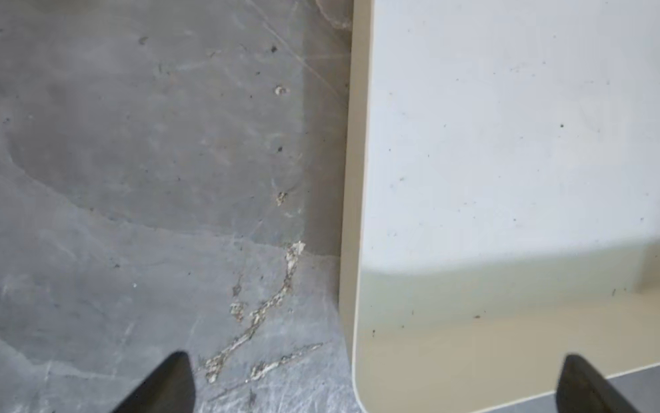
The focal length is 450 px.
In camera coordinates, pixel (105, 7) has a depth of 143 millimeters.
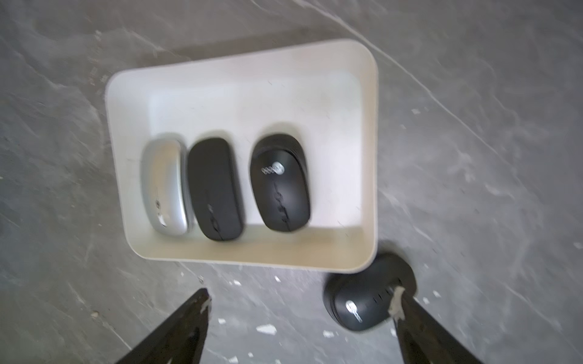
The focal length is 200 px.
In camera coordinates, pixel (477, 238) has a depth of 203 millimeters.
